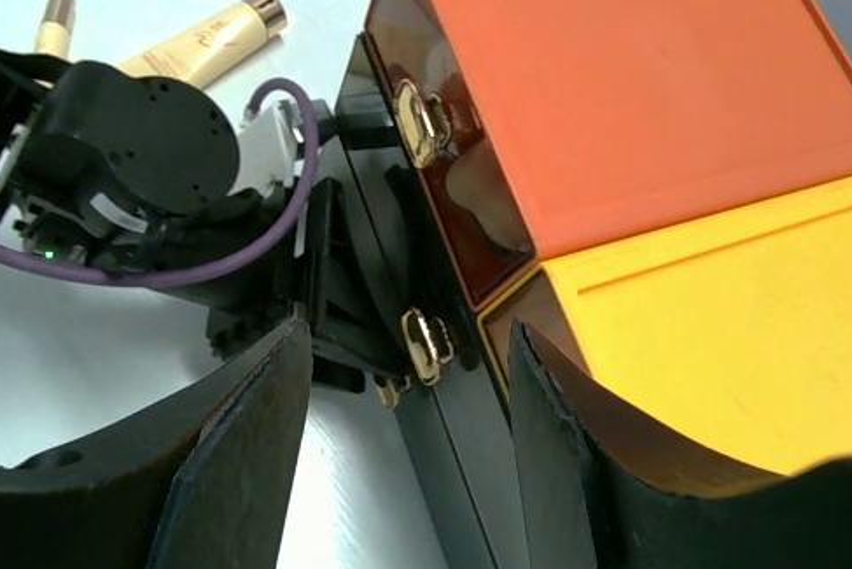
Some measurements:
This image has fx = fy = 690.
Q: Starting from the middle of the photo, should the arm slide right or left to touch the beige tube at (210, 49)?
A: Left.
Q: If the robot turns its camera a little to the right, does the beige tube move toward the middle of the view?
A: No.
